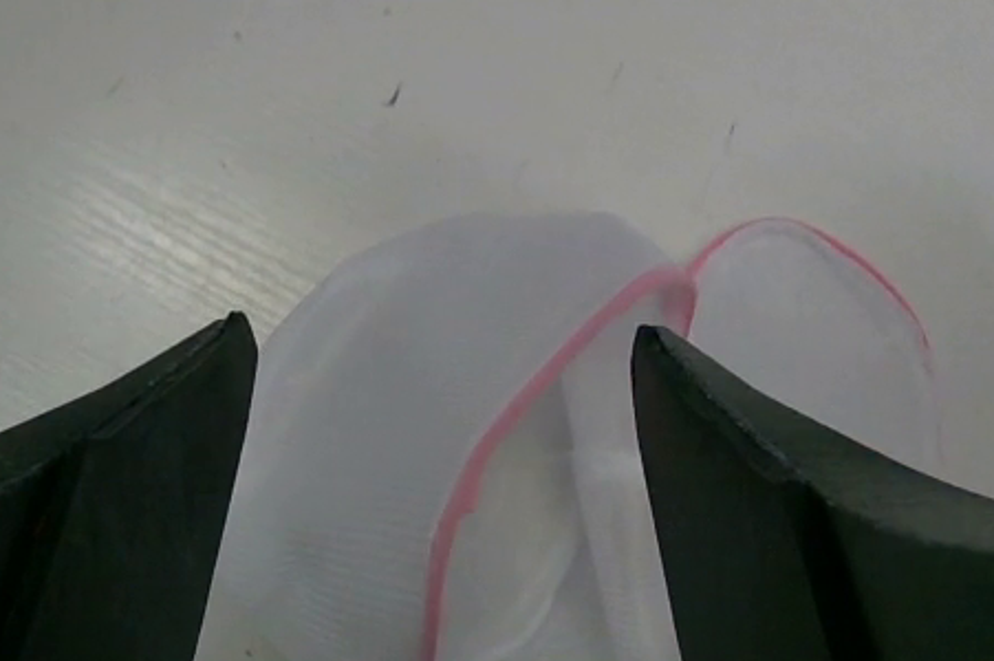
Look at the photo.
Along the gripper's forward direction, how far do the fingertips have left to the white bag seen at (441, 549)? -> 3.9 cm.
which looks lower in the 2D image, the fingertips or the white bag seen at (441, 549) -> The white bag seen at (441, 549).
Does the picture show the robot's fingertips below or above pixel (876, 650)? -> Above.
